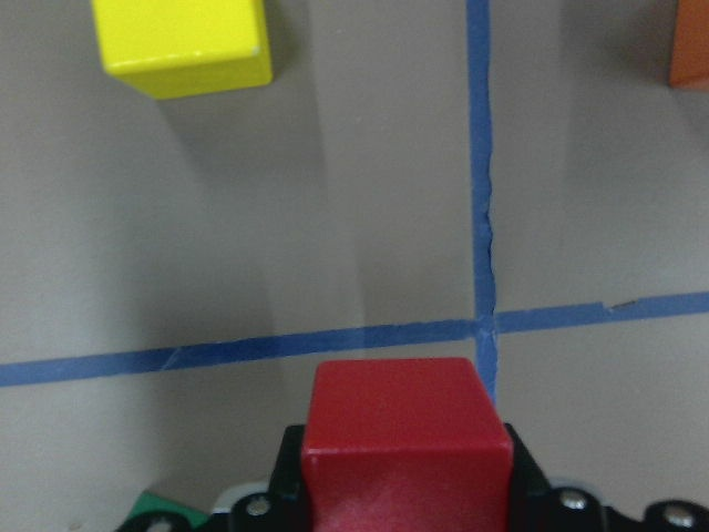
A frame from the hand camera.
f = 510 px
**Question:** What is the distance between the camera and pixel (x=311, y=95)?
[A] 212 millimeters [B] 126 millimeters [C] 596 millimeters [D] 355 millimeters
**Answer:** [A] 212 millimeters

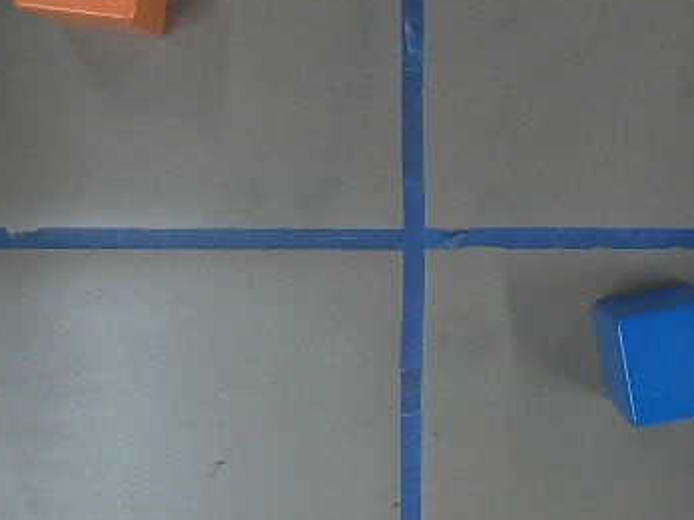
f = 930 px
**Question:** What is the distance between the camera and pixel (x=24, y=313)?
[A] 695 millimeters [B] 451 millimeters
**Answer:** [B] 451 millimeters

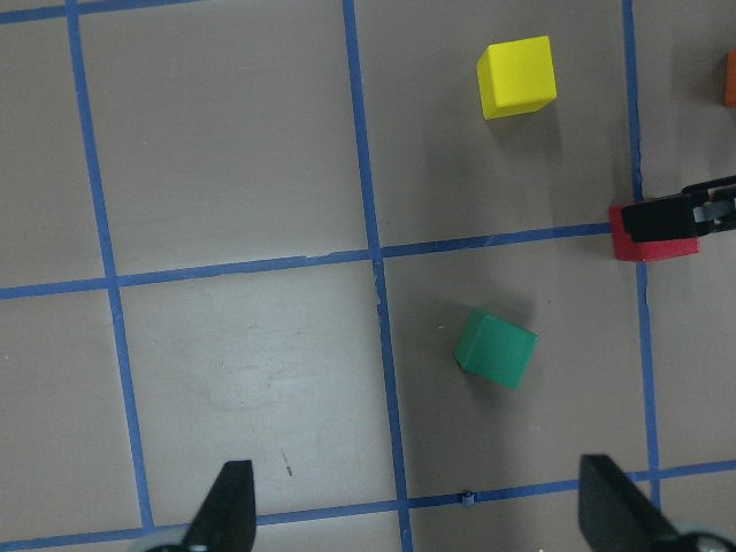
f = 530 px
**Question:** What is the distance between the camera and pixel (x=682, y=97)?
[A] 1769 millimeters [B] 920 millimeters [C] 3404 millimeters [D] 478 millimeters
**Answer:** [D] 478 millimeters

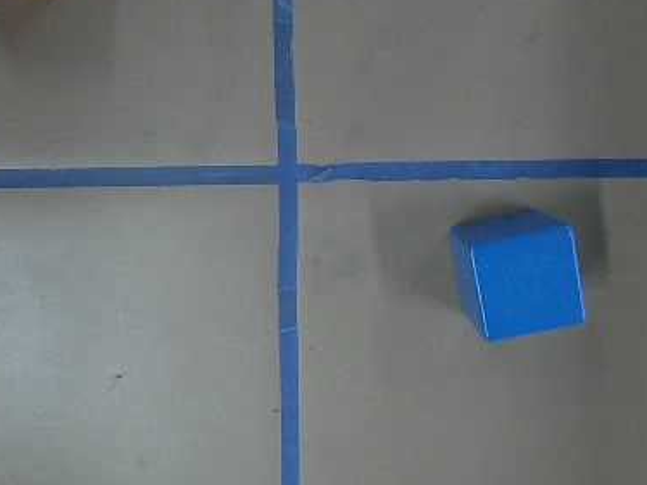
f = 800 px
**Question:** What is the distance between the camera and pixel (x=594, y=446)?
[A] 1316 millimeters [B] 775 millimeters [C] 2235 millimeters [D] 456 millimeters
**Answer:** [D] 456 millimeters

